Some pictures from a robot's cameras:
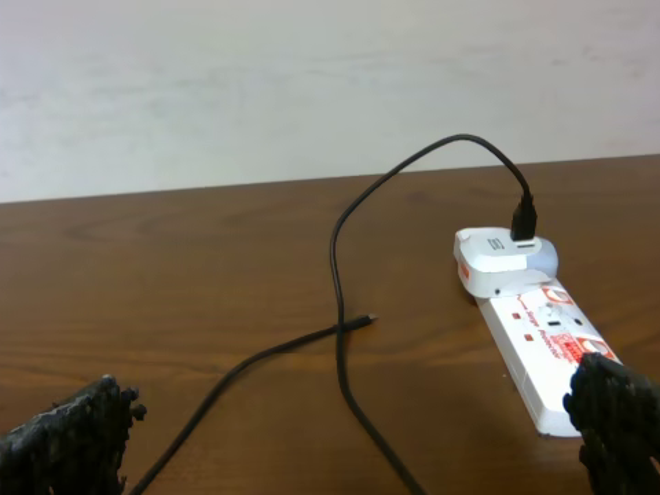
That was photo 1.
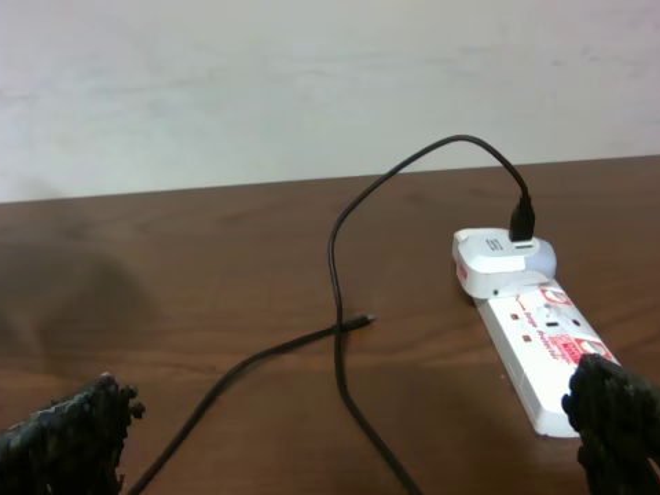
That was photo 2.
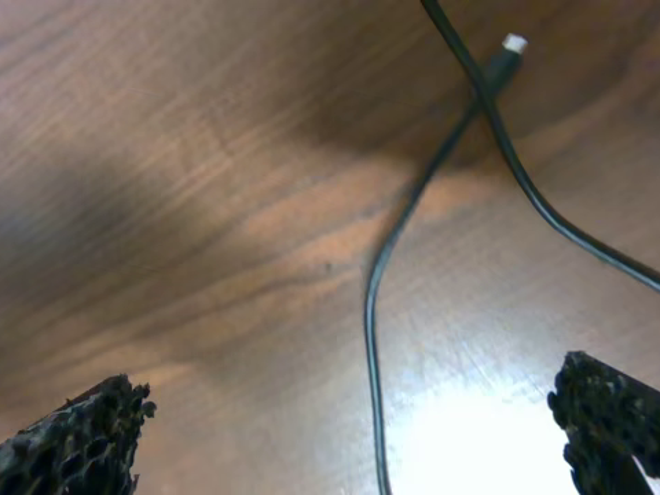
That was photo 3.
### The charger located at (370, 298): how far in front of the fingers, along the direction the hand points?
11.2 cm.

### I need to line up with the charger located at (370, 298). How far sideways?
Right 1.7 cm.

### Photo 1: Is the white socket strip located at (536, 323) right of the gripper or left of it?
Right.

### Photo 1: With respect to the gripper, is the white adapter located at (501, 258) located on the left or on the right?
Right.

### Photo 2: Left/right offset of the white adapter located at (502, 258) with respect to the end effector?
Right 12.3 cm.

